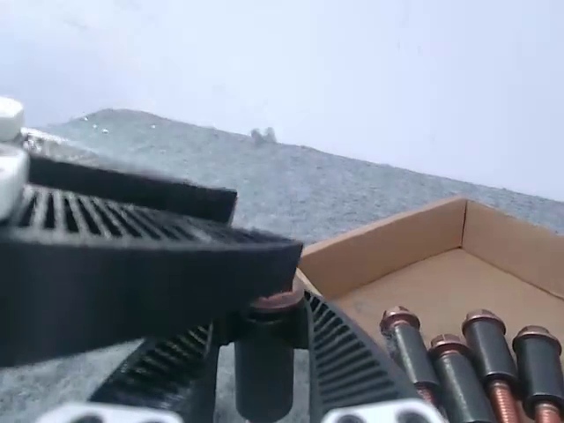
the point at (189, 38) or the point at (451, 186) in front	the point at (451, 186)
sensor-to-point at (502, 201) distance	14.5 inches
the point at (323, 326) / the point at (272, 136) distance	17.4 inches
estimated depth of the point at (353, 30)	16.8 inches
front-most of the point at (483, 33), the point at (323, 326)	the point at (323, 326)
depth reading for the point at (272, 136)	20.9 inches
